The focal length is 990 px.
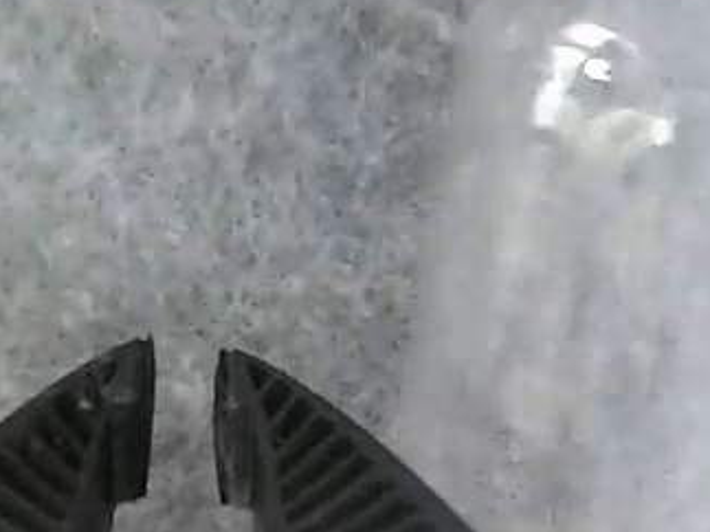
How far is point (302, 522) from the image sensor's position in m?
0.10

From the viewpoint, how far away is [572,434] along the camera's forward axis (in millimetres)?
158

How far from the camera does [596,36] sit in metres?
0.16

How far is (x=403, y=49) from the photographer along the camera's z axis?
0.15m

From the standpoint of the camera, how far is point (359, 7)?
143 millimetres

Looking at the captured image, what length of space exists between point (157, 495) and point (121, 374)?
2.6 cm

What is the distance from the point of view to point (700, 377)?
0.17 m

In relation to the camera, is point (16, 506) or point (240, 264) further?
point (240, 264)

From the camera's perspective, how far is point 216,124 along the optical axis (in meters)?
0.14

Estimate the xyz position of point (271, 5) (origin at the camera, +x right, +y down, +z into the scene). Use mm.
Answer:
(-12, -37, 138)

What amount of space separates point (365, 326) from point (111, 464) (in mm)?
48

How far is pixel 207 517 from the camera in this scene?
139 millimetres

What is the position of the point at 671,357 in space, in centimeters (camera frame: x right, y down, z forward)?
(5.0, 1.4, 16.6)

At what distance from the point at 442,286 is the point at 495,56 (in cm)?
3.6

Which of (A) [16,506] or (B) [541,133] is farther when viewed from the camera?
(B) [541,133]

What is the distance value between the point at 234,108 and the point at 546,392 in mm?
64

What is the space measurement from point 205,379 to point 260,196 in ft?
0.09

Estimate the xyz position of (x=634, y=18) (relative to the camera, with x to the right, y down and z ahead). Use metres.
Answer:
(0.044, -0.039, 0.160)

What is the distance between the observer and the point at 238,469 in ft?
0.37

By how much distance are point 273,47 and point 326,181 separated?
2.1 centimetres
